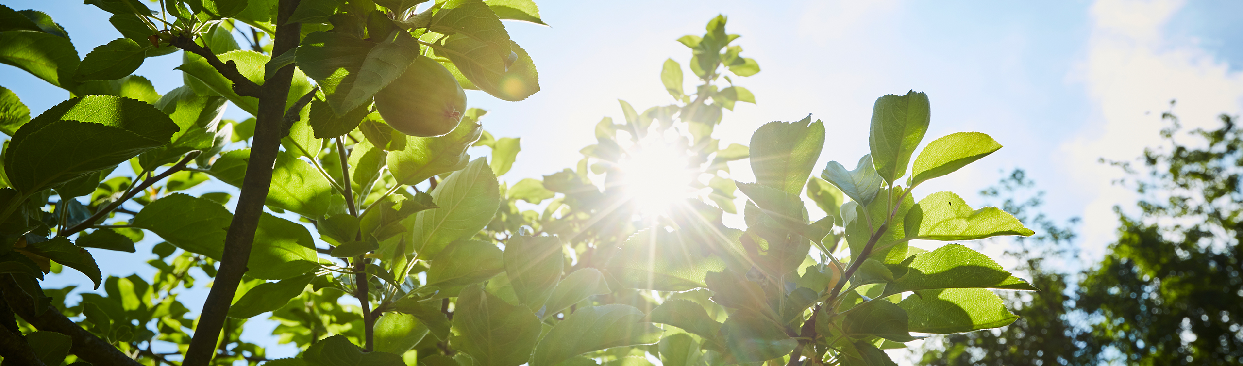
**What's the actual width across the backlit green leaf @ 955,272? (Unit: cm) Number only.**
4.7

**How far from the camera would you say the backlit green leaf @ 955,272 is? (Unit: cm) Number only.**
33.2

